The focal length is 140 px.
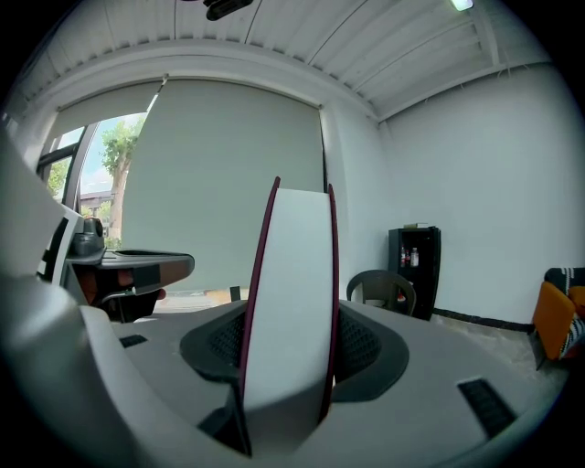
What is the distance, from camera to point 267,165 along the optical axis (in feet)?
3.628

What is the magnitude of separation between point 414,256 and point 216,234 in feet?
5.857

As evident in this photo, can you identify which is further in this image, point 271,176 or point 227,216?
point 271,176

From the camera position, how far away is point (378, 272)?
1118 millimetres

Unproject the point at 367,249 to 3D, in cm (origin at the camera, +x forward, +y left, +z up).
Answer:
(131.2, -77.4, -18.5)

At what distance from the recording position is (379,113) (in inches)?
58.03

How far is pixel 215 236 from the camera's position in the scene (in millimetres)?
915

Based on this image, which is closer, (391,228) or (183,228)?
(183,228)

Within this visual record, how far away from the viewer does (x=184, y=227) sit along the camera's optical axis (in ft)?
2.657

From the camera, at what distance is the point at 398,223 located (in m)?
1.621

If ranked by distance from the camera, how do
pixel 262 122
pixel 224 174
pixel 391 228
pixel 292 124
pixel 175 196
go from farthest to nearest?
pixel 391 228 → pixel 292 124 → pixel 262 122 → pixel 224 174 → pixel 175 196

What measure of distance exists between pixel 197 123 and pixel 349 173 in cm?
140.3

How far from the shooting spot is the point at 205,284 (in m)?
0.863

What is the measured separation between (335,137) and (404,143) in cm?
114.1

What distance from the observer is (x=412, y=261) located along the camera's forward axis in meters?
1.106

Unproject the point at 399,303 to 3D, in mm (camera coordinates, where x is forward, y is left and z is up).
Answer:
(1155, -1144, -768)

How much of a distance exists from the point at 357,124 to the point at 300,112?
73.2 cm
